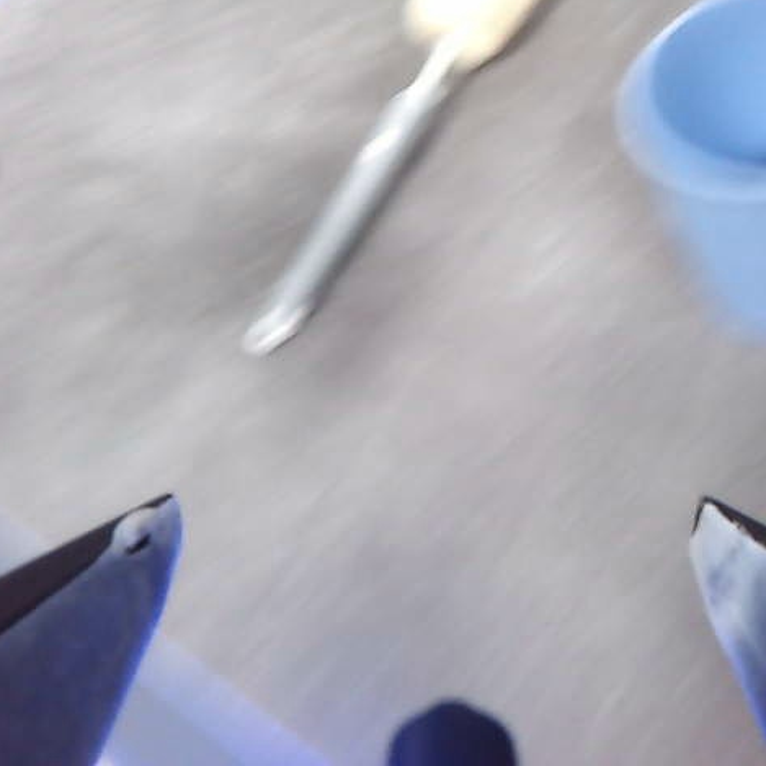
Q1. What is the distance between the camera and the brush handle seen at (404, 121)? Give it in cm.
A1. about 38 centimetres

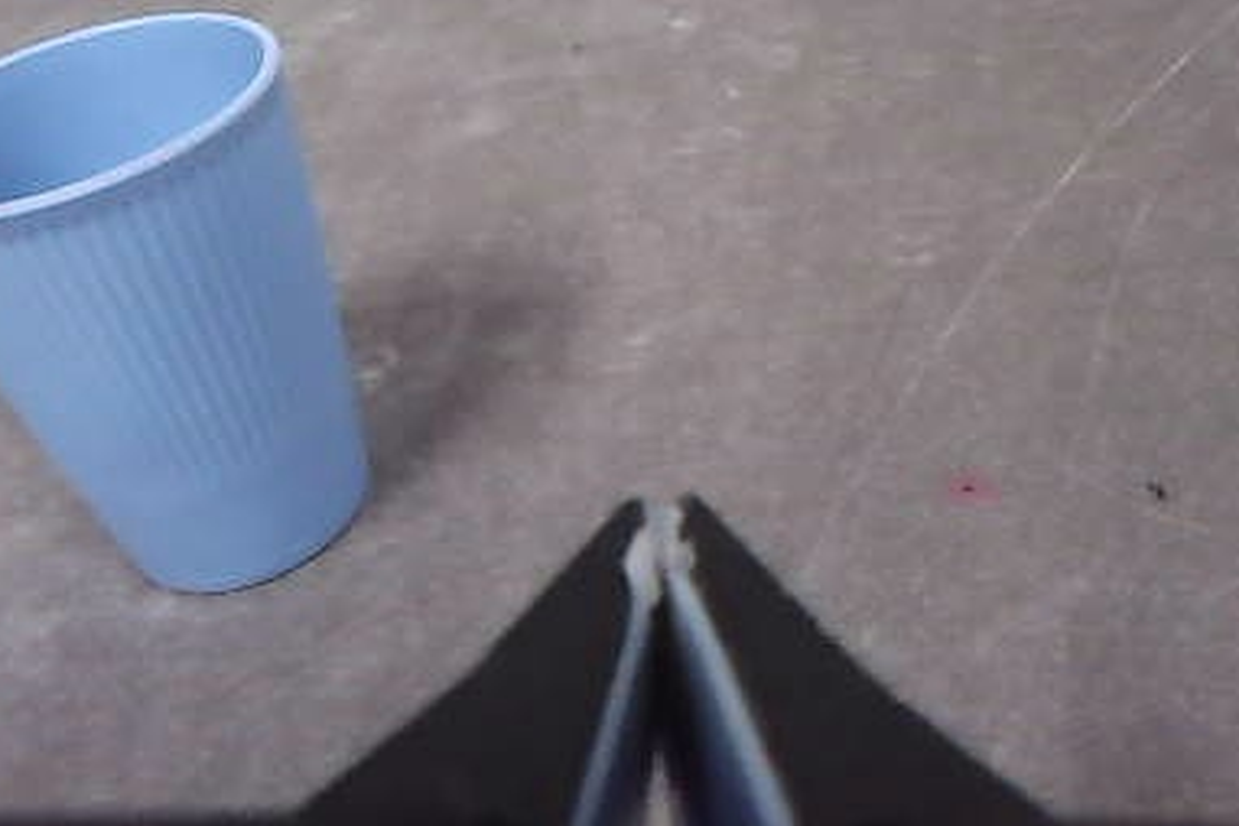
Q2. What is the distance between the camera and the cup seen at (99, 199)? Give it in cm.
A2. about 26 centimetres

